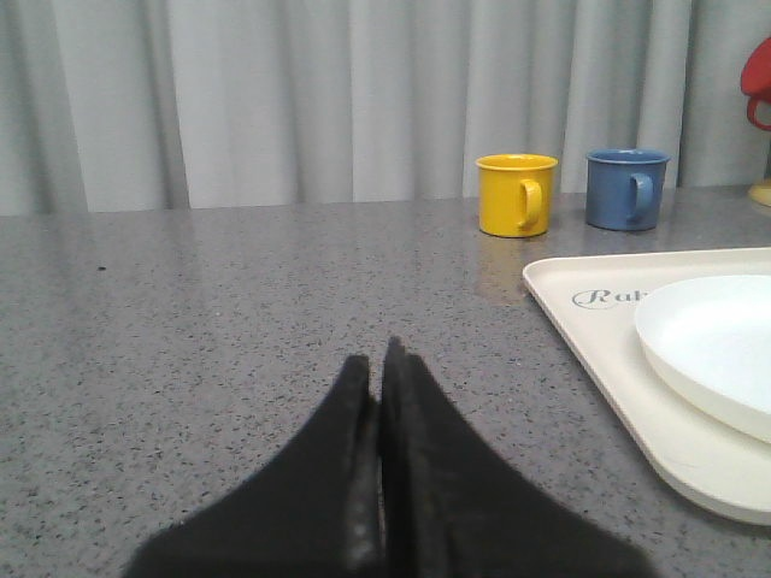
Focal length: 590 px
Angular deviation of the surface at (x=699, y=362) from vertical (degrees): 89°
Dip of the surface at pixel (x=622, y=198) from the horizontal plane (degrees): 85°
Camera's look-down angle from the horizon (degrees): 22°
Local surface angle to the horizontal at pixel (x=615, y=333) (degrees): 0°
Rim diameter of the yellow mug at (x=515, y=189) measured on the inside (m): 0.07m
